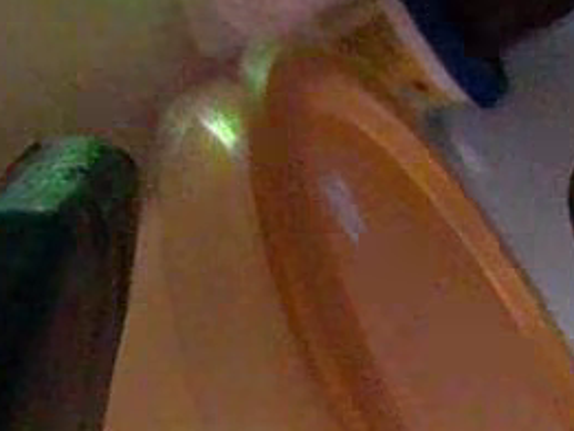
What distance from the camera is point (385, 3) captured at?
14.00 inches

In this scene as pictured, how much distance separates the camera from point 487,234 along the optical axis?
25.5 centimetres

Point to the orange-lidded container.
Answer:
(421, 414)

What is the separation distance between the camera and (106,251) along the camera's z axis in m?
0.09

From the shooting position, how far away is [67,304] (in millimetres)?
72

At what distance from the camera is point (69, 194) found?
0.266 ft

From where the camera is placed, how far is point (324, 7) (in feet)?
1.00

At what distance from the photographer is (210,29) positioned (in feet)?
0.91
